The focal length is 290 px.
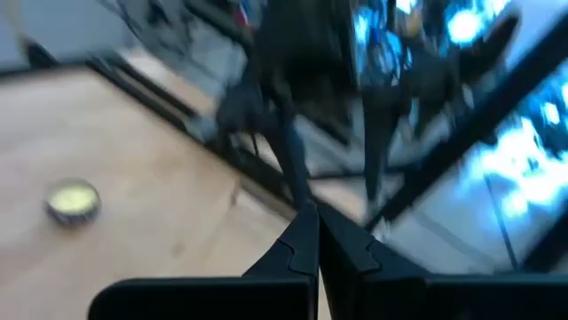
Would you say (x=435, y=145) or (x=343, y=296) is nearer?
(x=343, y=296)

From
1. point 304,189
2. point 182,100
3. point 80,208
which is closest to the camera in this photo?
point 304,189

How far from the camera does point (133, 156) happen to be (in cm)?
54.7

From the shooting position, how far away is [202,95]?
80.5cm

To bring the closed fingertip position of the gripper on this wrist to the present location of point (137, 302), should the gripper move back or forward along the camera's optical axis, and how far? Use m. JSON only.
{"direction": "back", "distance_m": 0.073}

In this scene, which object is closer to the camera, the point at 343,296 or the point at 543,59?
the point at 343,296

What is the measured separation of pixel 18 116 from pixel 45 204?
23.2cm

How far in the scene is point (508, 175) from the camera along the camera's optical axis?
12.207 feet

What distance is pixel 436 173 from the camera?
0.459 metres

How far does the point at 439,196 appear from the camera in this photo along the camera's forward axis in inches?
117.16

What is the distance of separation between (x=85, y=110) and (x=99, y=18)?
8.971 ft

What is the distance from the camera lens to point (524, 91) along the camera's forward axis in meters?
0.367

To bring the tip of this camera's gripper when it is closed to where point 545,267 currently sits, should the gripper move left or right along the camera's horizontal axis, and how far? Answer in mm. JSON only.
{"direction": "right", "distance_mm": 458}

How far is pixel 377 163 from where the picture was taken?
0.209 metres

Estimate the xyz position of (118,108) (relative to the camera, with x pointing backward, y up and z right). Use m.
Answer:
(-0.625, 0.120, -0.368)

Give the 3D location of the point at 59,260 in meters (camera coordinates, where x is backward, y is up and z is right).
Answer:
(-0.370, -0.126, -0.295)

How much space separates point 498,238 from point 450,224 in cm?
64.0

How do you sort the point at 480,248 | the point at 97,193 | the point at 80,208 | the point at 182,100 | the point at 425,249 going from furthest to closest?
the point at 480,248, the point at 425,249, the point at 182,100, the point at 97,193, the point at 80,208

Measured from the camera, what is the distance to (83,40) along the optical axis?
89.62 inches

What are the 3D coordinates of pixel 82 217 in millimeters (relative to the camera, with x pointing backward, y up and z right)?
(-395, -75, -284)

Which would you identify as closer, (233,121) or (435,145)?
(233,121)

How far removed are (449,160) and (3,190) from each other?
0.655m

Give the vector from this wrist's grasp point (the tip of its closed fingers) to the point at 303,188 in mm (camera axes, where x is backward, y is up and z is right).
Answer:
(-122, -2, 3)

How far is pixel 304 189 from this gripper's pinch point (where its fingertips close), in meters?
0.123

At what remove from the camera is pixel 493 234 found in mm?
2860

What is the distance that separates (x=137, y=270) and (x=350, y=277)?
1.394 feet

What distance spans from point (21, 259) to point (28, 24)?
8.648 feet
